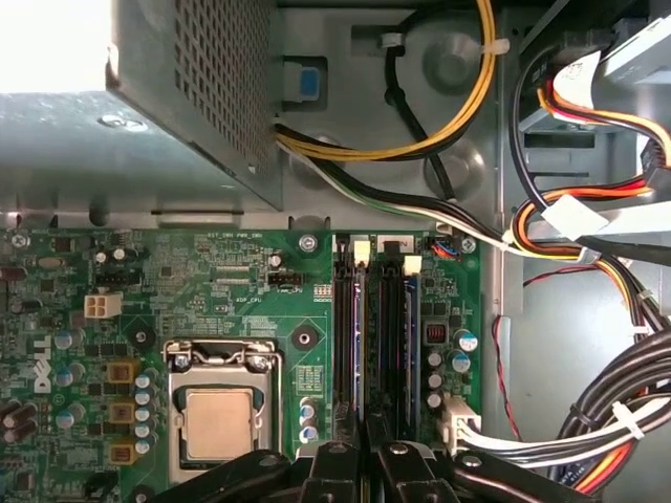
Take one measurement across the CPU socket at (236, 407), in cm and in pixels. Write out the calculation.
Actual size ≈ 5.0 cm
Edges: (169, 411), (281, 406)
Apparent size = √((281 − 169)² + (411 − 406)²) = 112 px
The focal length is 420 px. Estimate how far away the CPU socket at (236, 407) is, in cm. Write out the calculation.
Distance from the camera = focal length × actual size ÷ apparent size = 420 × 5.0 ÷ 112 = 18.8 cm
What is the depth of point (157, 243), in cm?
19.0
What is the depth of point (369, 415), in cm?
13.7
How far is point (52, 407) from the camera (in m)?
0.189
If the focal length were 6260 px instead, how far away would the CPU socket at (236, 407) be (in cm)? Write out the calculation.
Distance from the camera = focal length × actual size ÷ apparent size = 6260 × 5.0 ÷ 112 = 279.5 cm
